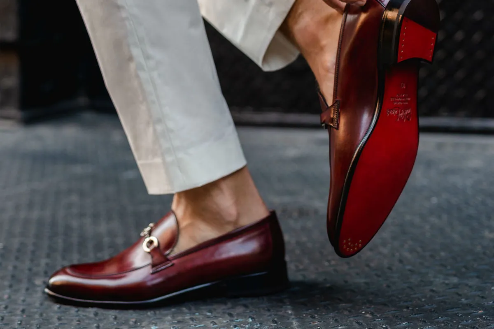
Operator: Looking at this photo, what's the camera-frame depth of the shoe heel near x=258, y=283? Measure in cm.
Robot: The camera is 102.8 centimeters from the shoe heel near x=258, y=283.
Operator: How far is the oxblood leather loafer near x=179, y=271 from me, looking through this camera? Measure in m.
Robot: Its depth is about 1.003 meters.
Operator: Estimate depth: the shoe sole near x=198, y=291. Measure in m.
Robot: It's 1.015 meters away.
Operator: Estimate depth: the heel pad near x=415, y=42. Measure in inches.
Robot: The heel pad near x=415, y=42 sits about 35.7 inches away.
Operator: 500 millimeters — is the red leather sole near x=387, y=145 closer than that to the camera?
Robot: no
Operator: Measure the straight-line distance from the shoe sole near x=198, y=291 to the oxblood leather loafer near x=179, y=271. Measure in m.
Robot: roughly 0.038 meters
